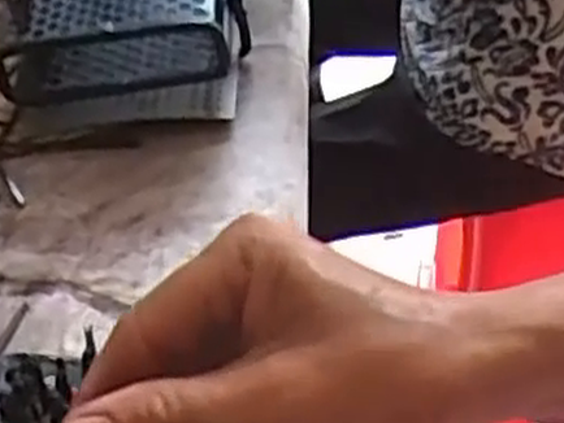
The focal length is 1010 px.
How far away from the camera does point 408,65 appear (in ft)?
2.757

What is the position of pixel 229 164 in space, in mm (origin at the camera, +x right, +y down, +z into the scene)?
(-34, -31, 668)

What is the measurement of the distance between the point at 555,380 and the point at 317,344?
0.079 metres

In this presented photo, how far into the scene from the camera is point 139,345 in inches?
11.38

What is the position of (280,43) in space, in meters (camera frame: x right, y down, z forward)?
(-0.001, -0.128, 0.767)

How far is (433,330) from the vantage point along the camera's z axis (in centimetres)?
29.2

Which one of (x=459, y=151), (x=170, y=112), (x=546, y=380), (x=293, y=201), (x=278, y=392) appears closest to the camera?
(x=278, y=392)

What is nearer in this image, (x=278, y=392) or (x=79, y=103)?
(x=278, y=392)

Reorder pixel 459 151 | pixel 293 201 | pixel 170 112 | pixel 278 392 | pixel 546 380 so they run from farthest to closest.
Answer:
1. pixel 459 151
2. pixel 170 112
3. pixel 293 201
4. pixel 546 380
5. pixel 278 392

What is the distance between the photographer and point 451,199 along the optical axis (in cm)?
80.8

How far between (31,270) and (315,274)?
341mm

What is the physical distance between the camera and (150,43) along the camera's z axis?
2.157 ft

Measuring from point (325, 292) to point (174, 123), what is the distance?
423mm

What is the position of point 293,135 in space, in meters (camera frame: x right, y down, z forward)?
(0.007, -0.051, 0.673)

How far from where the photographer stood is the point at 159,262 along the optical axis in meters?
0.596

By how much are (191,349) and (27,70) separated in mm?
436

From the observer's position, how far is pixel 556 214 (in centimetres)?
82.7

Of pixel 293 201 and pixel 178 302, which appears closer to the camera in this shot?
pixel 178 302

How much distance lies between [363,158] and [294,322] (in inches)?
21.00

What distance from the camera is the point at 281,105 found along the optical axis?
703 mm

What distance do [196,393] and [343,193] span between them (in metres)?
0.547

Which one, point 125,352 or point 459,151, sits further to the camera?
point 459,151

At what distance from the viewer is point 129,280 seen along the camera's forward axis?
0.583 meters
